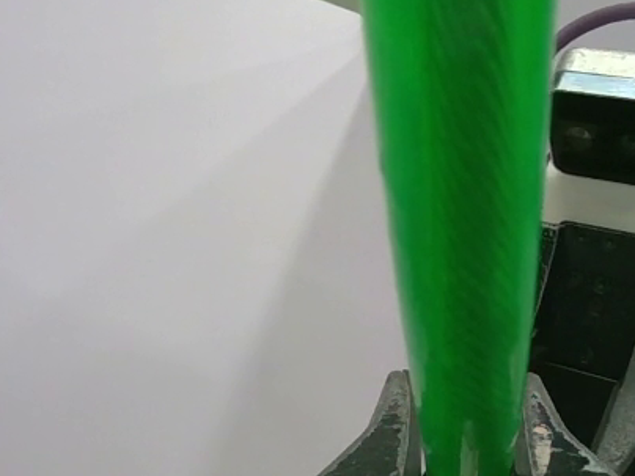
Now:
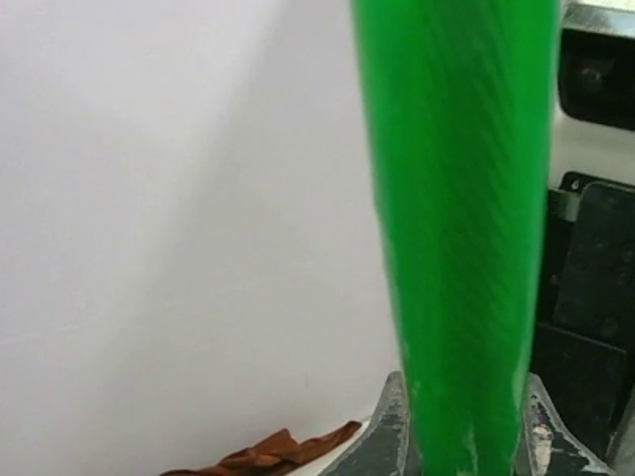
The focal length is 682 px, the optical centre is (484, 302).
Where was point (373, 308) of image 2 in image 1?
out of view
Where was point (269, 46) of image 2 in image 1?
[293, 270]
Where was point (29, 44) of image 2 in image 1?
[88, 300]
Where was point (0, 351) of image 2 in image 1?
out of view
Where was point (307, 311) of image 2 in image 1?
out of view
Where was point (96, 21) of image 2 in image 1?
[145, 272]
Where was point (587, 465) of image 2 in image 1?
on the gripper
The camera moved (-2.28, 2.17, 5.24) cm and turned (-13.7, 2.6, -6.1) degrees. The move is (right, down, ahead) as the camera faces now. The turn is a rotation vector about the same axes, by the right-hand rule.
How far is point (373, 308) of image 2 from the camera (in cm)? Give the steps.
Same point in image 1: out of view, so can't triangulate
Depth by eye: about 104.3 cm
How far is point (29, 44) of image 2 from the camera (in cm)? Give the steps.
Same point in image 1: (88, 300)
Lens distortion: too large to triangulate
Depth by eye: about 60.7 cm
